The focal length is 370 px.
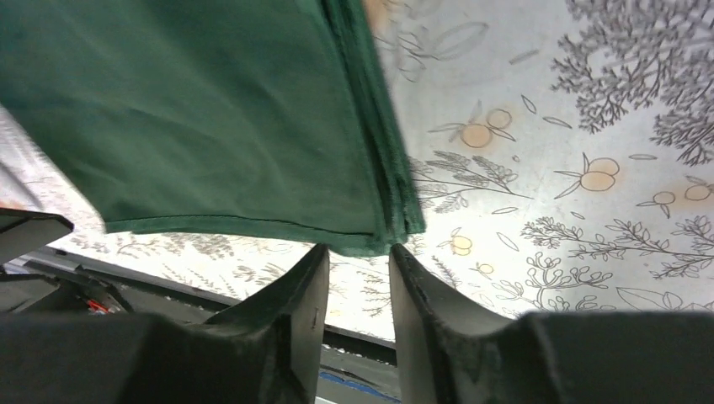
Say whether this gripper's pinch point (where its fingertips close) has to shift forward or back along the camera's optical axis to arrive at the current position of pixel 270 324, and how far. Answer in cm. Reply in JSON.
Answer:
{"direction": "back", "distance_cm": 8.1}

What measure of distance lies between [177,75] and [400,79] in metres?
0.11

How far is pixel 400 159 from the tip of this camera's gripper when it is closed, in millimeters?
44

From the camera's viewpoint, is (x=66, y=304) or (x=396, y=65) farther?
(x=66, y=304)

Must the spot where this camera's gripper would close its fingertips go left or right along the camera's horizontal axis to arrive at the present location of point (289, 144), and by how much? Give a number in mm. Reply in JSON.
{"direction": "left", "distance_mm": 33}

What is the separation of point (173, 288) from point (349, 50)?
338 mm

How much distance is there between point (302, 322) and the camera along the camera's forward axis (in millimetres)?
92

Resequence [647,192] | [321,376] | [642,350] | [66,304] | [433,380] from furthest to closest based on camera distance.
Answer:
[66,304]
[321,376]
[647,192]
[433,380]
[642,350]

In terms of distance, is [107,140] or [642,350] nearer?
[642,350]

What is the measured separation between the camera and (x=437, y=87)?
13.7 cm

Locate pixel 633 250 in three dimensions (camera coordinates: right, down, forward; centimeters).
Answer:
(11.2, 1.8, 14.8)

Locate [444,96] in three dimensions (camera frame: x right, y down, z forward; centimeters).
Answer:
(3.2, -4.2, 13.8)

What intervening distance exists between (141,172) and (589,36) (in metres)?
0.25

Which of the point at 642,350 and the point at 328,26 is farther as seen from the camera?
the point at 328,26

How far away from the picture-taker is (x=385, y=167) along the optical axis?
16.4 cm

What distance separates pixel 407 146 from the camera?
0.519 feet

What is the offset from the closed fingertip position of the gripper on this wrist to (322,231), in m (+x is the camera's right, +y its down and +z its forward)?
(-0.020, -0.004, 0.057)

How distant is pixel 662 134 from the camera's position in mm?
118

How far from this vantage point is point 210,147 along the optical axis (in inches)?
7.85

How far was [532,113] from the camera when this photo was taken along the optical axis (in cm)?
12.9

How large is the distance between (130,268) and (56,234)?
16.0 centimetres

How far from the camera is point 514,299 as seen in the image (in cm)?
19.3

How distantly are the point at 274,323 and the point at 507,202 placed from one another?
12.1 cm

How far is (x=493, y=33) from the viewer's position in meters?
0.12

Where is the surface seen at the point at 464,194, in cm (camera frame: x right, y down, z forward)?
(4.7, -0.5, 16.3)

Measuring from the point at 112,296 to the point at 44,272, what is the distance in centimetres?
13.2

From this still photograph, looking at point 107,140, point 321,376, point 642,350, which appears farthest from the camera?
point 321,376
